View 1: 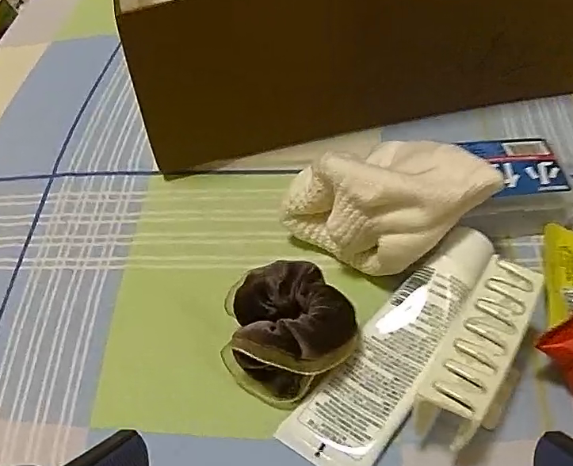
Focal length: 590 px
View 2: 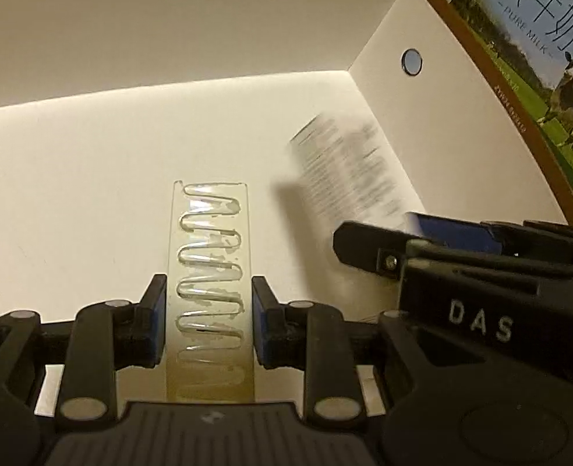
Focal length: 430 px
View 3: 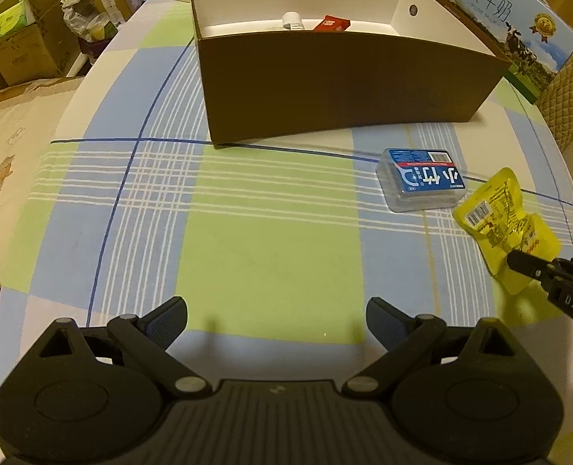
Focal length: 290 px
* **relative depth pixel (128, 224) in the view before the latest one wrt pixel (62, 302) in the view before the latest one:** 0.031m.
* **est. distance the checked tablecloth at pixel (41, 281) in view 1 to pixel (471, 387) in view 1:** 0.242m.
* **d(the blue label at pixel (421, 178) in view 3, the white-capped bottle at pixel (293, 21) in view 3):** 0.277m.
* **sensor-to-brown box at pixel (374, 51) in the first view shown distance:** 0.333m.
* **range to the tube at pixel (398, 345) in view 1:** 0.268m.
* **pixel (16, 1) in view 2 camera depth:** 0.156m.
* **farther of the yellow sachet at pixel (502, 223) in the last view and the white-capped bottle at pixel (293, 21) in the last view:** The white-capped bottle.
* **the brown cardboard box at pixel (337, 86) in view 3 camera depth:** 0.228m.
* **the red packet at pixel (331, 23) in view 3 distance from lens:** 0.334m.
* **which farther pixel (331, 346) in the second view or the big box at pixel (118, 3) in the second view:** The big box at pixel (118, 3) in the second view.
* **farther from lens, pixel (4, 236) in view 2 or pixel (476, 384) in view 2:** Pixel (4, 236) in view 2.
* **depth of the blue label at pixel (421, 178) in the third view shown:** 0.244m.
